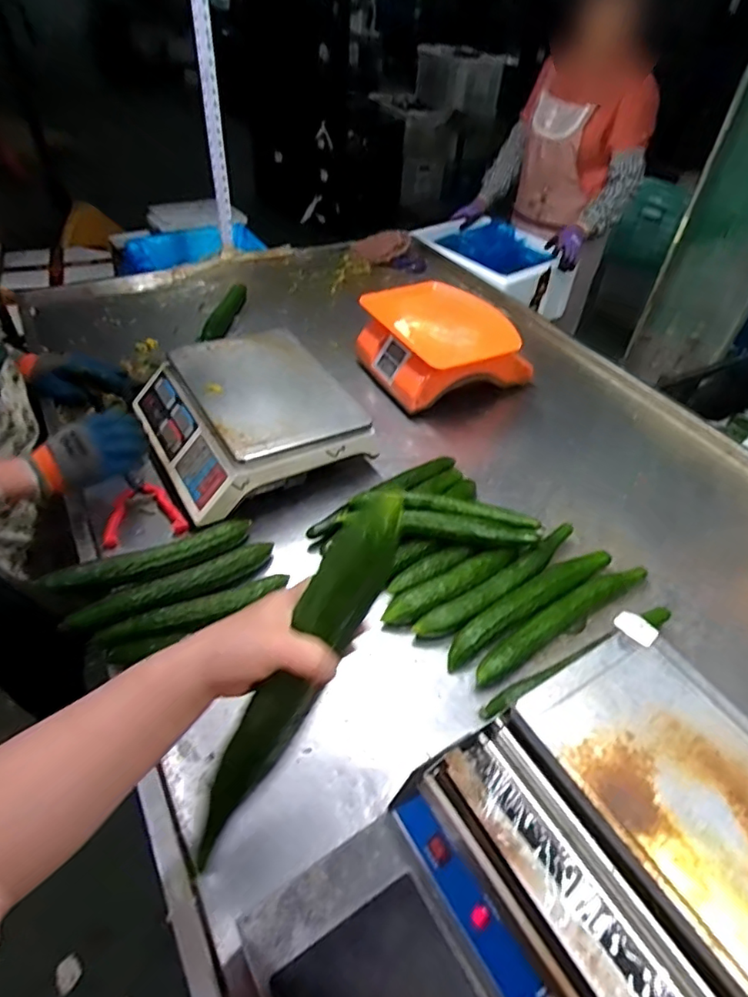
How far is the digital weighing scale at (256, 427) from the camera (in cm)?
95.7
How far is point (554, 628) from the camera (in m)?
0.731
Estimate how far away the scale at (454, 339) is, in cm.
116.9
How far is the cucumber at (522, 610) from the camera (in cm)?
77.1
